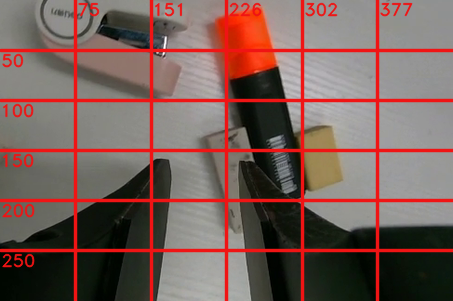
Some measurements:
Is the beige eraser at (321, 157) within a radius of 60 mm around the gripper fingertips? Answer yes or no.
no
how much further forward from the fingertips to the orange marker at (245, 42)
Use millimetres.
about 68 mm
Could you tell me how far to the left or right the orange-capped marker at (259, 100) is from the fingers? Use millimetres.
28 mm right
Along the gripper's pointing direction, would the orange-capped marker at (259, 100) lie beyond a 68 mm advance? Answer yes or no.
no
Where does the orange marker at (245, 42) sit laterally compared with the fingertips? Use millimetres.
20 mm right
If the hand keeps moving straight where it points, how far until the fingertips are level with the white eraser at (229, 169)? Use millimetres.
about 20 mm
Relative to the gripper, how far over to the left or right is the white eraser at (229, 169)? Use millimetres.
12 mm right
